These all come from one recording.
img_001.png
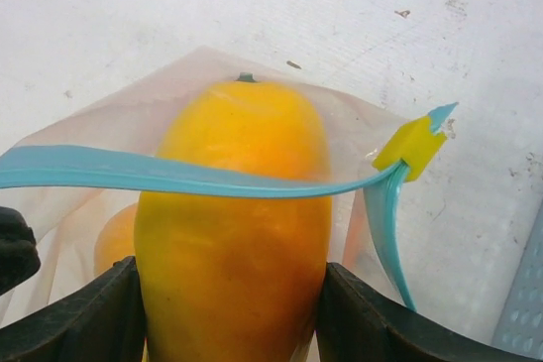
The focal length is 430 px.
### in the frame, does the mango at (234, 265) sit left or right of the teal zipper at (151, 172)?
right

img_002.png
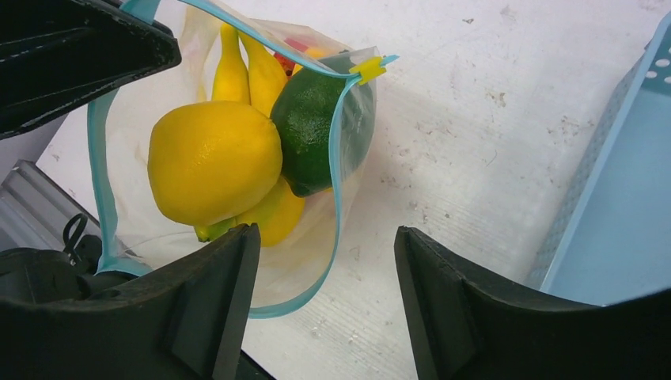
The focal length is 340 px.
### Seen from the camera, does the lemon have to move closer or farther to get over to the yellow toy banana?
farther

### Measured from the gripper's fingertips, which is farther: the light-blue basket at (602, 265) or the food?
the light-blue basket

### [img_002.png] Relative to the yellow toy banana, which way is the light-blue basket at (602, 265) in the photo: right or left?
right

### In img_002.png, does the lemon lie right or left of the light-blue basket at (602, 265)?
left

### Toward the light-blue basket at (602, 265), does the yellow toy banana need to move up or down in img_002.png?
down

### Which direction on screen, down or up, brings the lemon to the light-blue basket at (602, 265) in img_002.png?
down

